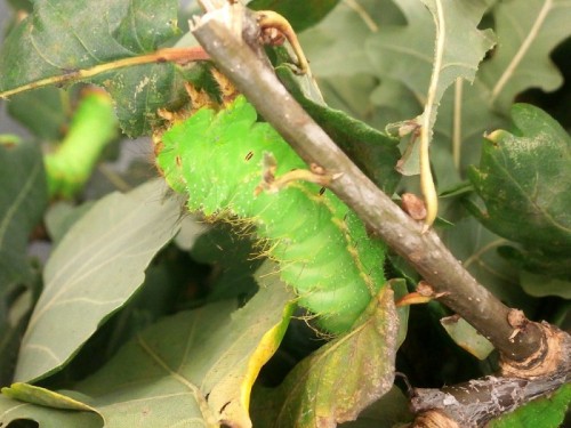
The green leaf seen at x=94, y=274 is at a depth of 26 centimetres.
